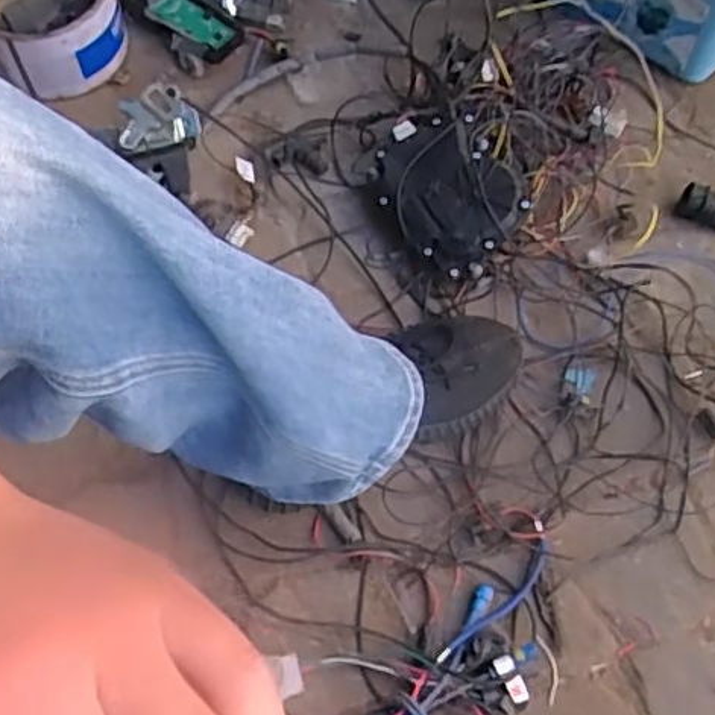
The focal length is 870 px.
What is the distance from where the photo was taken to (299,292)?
51.9 cm

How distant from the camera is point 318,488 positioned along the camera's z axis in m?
0.624

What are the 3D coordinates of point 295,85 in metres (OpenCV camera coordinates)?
(-0.068, -0.295, 0.932)

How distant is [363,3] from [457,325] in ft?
1.562

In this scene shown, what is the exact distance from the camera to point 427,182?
807mm

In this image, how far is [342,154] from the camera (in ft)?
2.944

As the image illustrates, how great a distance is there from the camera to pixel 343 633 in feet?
2.212

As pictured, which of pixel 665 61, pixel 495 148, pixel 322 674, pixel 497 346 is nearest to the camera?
pixel 322 674

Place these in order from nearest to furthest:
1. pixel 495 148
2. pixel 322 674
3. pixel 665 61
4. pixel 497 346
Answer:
pixel 322 674
pixel 497 346
pixel 495 148
pixel 665 61

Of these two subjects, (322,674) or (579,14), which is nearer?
(322,674)

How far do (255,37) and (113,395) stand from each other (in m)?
0.670

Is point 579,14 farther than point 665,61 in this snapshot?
No

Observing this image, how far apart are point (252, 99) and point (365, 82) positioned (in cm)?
12.4

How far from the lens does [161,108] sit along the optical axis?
2.785ft

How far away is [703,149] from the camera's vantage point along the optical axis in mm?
899

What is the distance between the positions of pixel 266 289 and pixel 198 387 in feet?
0.244

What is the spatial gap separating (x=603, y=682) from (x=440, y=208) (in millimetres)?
420

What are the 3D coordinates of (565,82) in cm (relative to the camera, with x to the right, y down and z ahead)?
(21.4, -28.2, 88.2)

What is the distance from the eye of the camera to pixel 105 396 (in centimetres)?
39.7

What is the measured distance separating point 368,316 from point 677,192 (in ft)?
1.154

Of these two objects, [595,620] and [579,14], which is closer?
[595,620]

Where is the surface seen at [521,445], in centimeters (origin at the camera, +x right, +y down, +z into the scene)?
(14.0, 7.5, 74.5)

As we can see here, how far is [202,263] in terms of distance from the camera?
415 mm
